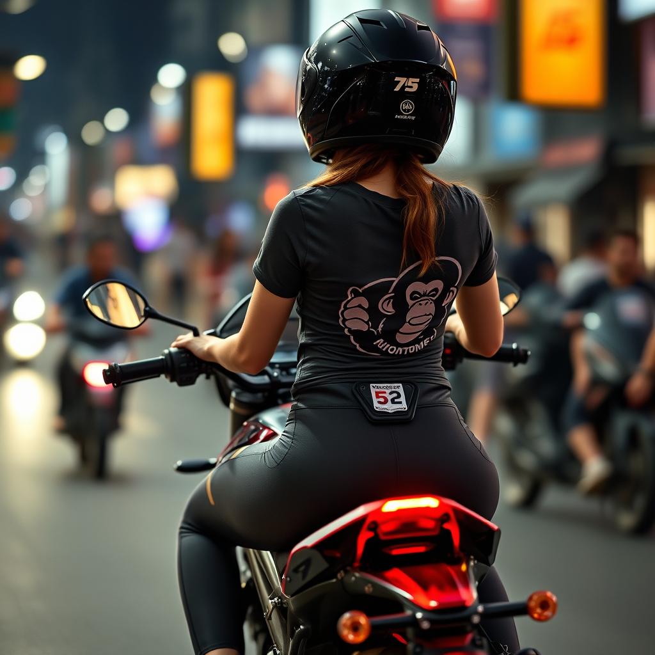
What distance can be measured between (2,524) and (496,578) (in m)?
8.28

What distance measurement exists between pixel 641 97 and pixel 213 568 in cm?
3226

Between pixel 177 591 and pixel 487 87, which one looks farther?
pixel 487 87

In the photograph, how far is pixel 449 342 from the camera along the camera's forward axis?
21.9ft

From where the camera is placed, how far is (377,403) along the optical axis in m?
5.15

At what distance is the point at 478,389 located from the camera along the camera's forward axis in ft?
59.4

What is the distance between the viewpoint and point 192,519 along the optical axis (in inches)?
239

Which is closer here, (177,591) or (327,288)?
(327,288)

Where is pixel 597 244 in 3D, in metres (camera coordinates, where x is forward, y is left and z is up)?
(21.03, -2.49, 0.77)

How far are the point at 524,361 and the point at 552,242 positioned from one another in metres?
35.4

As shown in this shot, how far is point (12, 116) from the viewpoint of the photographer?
46406mm

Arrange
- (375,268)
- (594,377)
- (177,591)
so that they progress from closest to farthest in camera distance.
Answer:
(375,268), (177,591), (594,377)

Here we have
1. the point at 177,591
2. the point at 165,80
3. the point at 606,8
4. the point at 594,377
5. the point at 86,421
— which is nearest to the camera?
the point at 177,591

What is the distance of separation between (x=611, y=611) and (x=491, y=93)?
27.2 metres

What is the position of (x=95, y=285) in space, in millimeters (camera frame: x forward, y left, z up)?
(6160, 625, 113)

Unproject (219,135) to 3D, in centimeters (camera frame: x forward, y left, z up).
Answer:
(7550, 358, 633)

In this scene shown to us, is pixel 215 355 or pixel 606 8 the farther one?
pixel 606 8

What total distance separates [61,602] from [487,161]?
135 feet

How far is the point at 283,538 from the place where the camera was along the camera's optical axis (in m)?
5.26

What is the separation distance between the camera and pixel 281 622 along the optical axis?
559cm

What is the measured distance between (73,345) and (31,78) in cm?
2362

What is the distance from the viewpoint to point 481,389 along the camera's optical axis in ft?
59.0

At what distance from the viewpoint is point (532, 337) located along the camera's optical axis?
1645 cm
